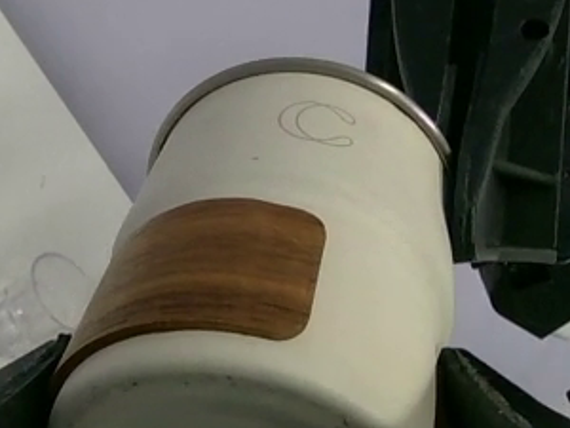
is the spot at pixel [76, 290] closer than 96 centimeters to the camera Yes
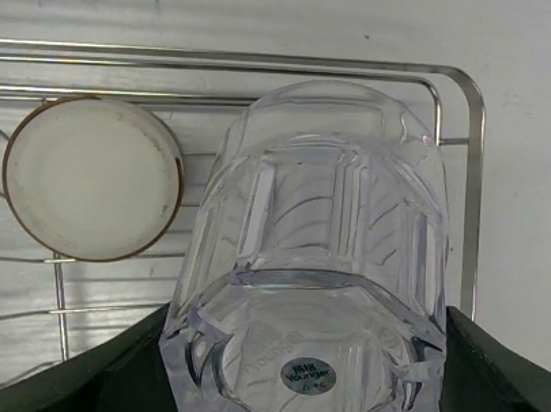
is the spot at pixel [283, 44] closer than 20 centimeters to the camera No
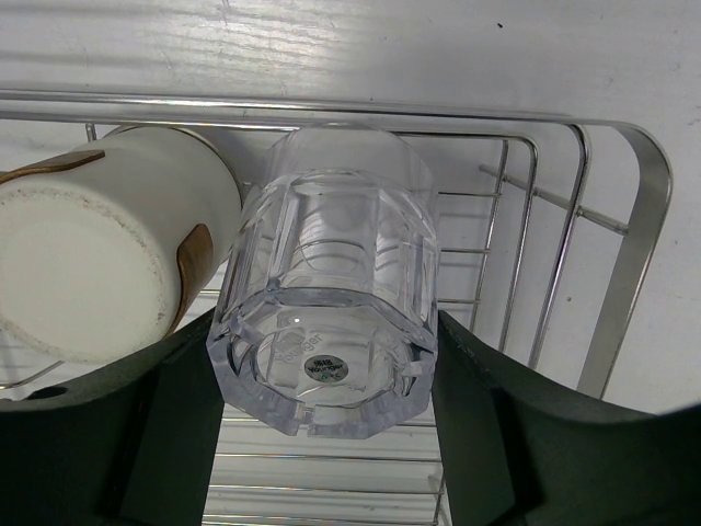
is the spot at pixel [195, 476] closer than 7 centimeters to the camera No
